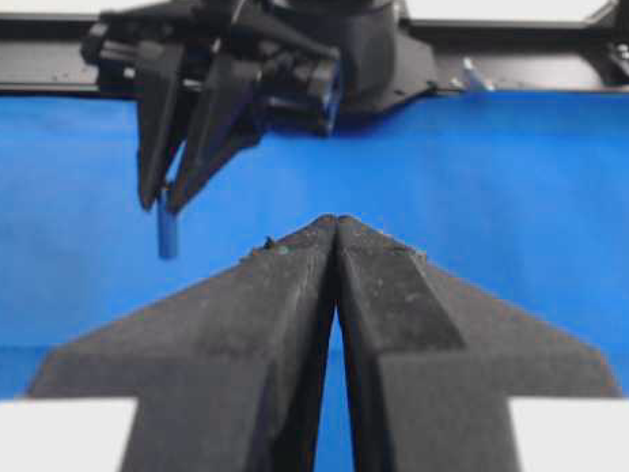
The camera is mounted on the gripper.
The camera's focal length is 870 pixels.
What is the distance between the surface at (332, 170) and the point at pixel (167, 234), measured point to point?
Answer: 28.5 centimeters
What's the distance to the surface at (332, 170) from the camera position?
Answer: 70.3 centimeters
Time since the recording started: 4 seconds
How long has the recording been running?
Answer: 4 seconds
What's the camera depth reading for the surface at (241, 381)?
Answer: 5.9 centimeters
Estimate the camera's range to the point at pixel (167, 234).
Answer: 43.8 centimeters
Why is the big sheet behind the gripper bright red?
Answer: The sheet is actually blue, not red.
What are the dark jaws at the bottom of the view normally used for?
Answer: Gripping and picking up objects
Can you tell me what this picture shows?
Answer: A wrist camera looks past its own dark gripper jaws at a blue surface, with another black robotic gripper at the upper left pointing downward.
